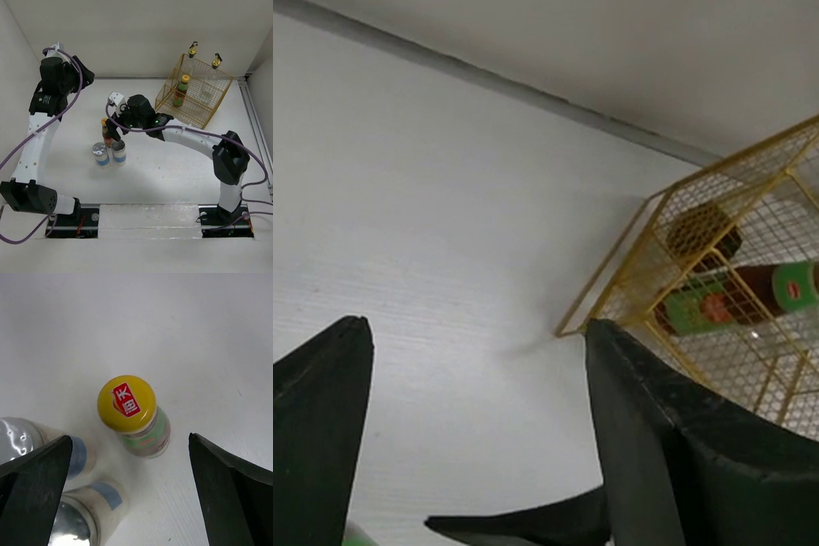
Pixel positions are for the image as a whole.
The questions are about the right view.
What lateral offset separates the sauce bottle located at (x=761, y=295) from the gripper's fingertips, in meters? 0.217 meters right.
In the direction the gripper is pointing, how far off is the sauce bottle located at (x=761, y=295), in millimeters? Roughly 225 millimeters.
